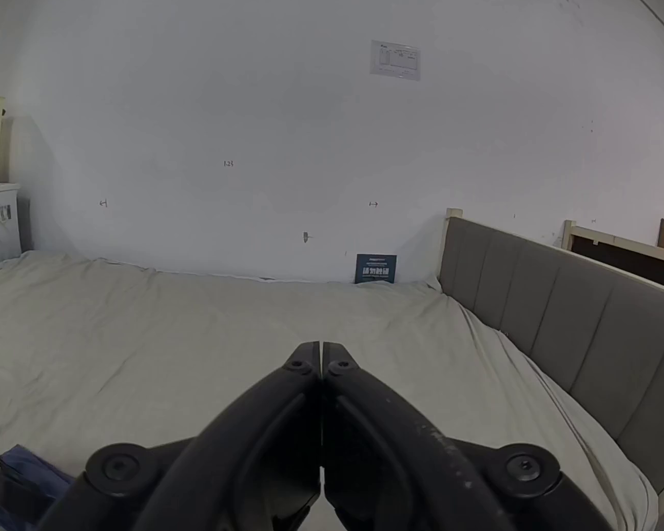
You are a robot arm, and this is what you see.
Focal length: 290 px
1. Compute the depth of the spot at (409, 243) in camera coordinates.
125.2 cm, roughly.
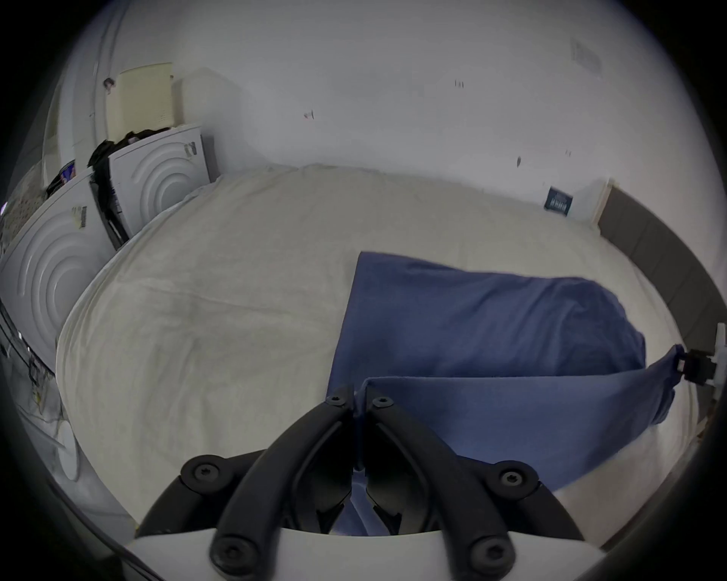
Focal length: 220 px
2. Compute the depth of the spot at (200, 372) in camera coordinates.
18.7 cm, roughly.
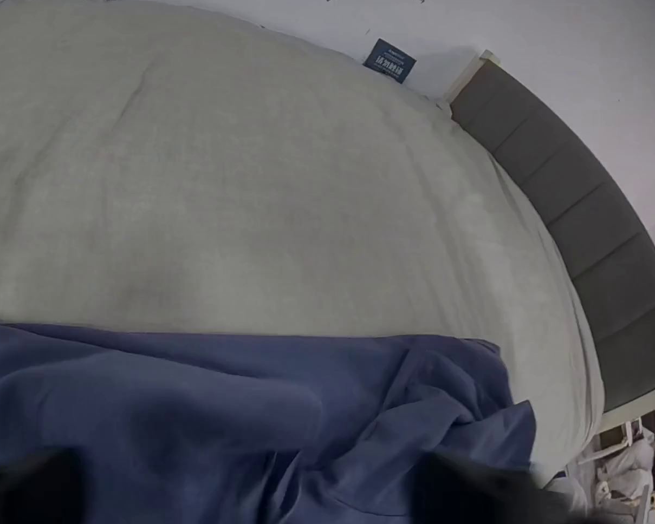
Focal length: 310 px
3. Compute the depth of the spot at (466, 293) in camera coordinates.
37.3 cm, roughly.
